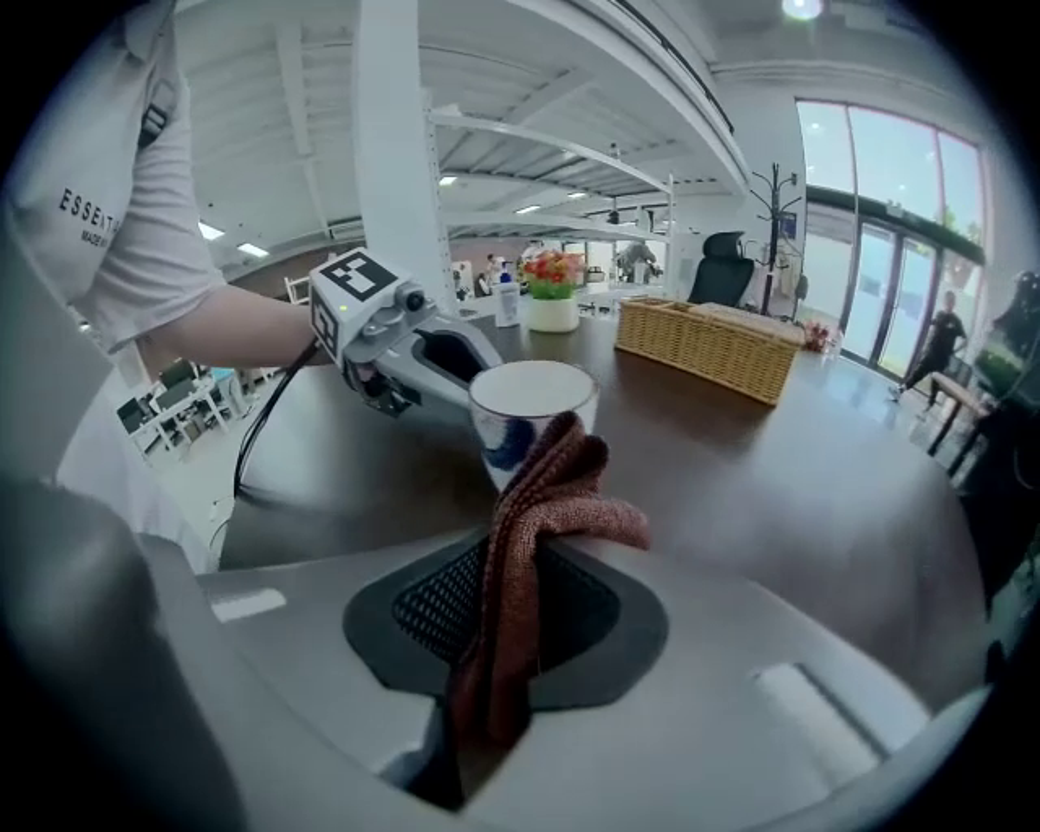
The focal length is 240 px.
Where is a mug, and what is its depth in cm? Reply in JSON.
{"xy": [514, 400], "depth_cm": 13.7}
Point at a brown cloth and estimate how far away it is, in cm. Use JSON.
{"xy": [554, 494], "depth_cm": 9.6}
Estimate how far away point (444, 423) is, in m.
0.274
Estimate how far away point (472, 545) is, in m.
0.083
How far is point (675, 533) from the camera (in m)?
0.146
